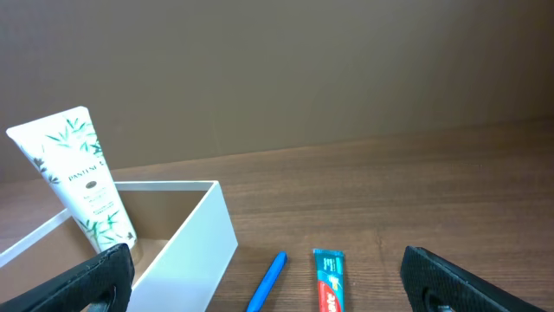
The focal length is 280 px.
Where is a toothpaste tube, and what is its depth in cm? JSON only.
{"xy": [330, 258], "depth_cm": 31.7}
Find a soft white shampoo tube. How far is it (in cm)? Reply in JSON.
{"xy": [56, 139], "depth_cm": 29.6}
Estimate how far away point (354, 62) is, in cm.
53.5
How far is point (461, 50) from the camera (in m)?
0.507
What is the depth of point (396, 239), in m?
0.337
